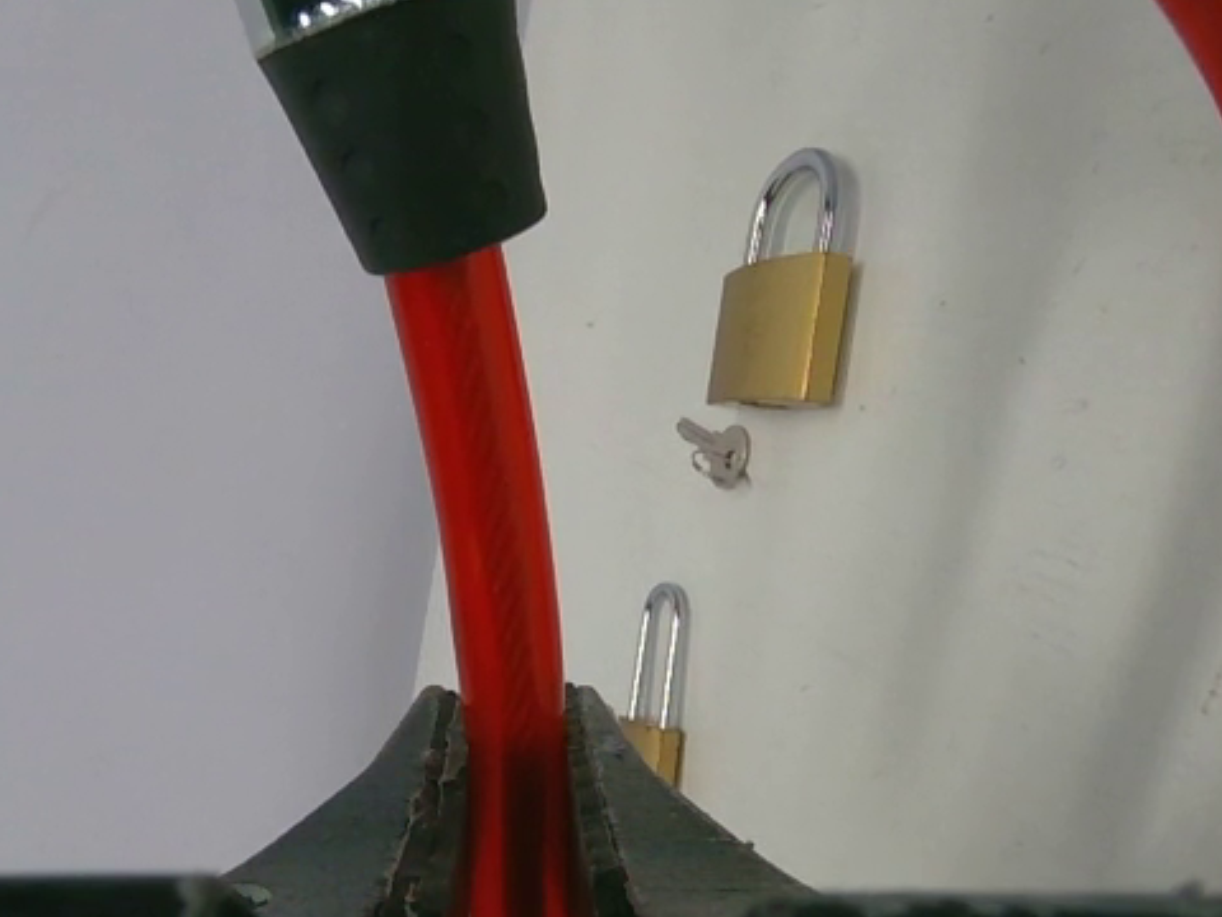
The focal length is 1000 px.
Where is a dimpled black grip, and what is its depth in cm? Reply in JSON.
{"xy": [406, 95], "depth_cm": 8.5}
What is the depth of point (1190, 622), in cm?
17.8
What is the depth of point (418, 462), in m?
0.591
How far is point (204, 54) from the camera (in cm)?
49.0
